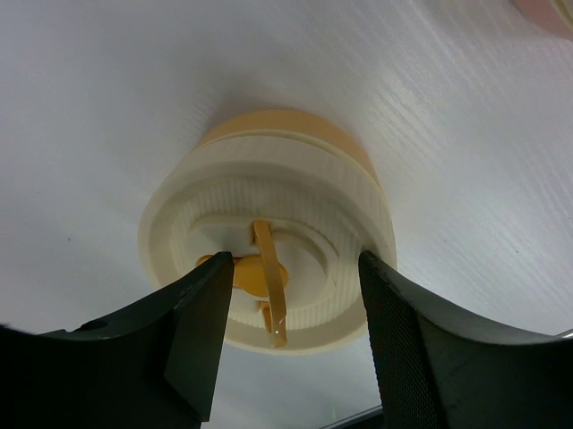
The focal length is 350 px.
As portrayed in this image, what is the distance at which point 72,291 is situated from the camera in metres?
0.271

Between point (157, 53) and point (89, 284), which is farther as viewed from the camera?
point (89, 284)

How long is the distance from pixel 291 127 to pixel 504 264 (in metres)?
0.170

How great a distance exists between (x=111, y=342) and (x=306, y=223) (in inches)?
3.59

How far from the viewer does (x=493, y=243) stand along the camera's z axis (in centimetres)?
21.3

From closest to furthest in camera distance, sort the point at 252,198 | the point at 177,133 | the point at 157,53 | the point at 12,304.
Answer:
the point at 252,198 → the point at 157,53 → the point at 177,133 → the point at 12,304

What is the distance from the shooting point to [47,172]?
21.0 centimetres

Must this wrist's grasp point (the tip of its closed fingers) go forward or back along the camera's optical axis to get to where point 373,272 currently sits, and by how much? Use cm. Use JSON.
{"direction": "back", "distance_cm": 2.6}

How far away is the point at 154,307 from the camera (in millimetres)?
87

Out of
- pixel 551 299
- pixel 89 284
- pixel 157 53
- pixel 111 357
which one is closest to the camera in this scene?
pixel 111 357

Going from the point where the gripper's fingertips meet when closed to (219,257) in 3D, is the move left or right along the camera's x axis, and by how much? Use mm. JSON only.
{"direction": "left", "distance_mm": 28}

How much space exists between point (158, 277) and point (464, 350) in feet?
0.462

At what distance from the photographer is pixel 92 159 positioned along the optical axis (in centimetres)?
20.2

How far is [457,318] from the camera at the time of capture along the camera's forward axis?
78mm

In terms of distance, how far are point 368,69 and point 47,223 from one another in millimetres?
224

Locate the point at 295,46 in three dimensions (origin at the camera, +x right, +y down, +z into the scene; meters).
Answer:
(0.002, -0.077, 0.159)

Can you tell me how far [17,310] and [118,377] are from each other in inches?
12.30

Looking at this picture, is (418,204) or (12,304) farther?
(12,304)

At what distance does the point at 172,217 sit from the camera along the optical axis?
0.475ft

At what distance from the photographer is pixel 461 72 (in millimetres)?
159

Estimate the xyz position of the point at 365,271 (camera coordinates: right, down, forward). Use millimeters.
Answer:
(29, 22, 135)

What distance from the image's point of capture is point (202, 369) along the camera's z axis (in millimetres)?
105

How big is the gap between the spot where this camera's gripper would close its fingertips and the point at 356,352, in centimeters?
17.4

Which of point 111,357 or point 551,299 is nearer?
point 111,357

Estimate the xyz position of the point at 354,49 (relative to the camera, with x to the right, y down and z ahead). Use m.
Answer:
(0.029, -0.075, 0.158)

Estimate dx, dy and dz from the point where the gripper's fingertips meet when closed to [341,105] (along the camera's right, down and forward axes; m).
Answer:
(0.024, -0.073, 0.023)

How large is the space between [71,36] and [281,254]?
14.4cm
